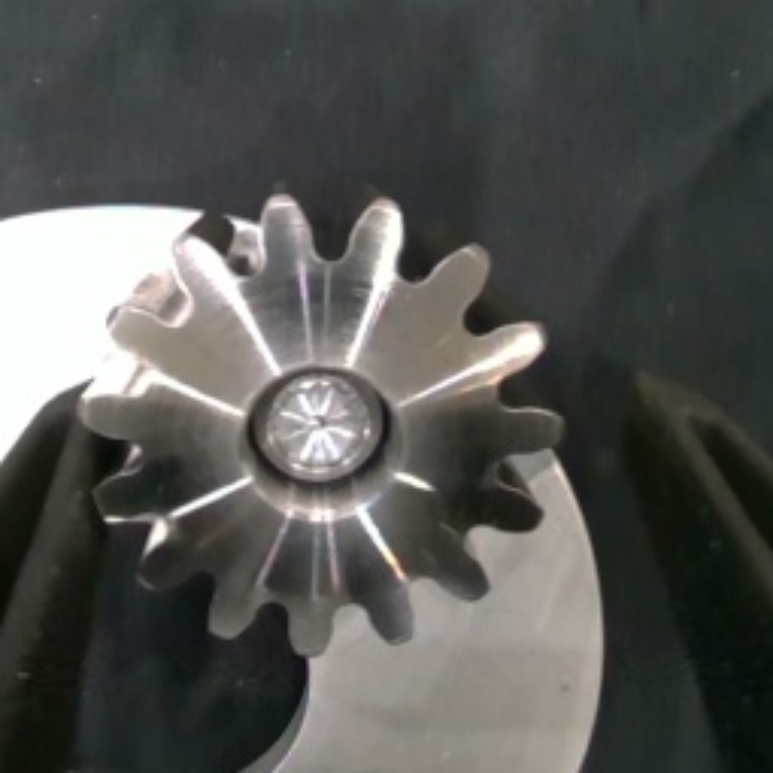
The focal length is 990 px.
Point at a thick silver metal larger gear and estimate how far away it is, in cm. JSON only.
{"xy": [298, 383], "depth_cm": 10.4}
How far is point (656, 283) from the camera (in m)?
0.13
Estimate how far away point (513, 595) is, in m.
0.14
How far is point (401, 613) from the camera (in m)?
0.11
